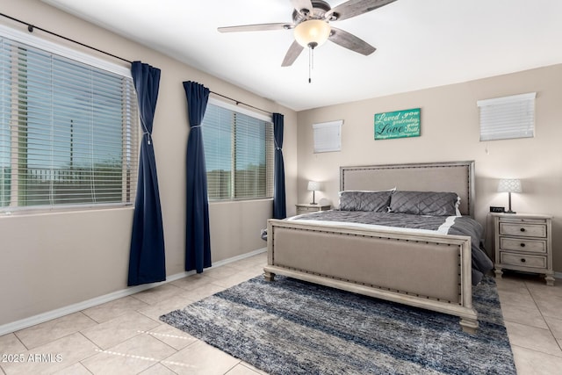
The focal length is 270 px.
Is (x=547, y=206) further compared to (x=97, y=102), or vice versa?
(x=547, y=206)

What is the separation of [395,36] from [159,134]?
2.66 m

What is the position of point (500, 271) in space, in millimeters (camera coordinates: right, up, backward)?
(2659, -1019, -3258)

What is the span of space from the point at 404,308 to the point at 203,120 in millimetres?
3092

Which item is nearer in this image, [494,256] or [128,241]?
[128,241]

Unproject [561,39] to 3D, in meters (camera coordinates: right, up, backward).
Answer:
(2.84, 1.49, -2.72)

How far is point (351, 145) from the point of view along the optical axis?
15.7 feet

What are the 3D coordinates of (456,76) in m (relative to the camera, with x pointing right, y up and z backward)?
(2.38, 1.50, -3.66)

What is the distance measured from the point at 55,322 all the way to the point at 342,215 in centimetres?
298

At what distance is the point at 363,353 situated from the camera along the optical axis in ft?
5.76

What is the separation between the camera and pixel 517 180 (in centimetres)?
329

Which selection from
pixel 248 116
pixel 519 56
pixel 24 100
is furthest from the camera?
pixel 248 116

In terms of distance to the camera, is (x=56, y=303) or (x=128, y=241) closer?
(x=56, y=303)

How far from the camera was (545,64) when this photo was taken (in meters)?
3.31

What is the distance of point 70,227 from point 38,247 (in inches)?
10.0

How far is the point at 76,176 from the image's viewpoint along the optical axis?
242cm

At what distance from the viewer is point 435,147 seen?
4.04 m

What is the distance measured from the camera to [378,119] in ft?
14.8

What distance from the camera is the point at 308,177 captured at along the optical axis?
17.5 feet

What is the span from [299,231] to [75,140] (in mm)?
2258

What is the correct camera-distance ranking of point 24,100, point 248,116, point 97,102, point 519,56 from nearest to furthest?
point 24,100
point 97,102
point 519,56
point 248,116

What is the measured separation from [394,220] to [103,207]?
2.95 m

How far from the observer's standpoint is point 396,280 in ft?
7.54
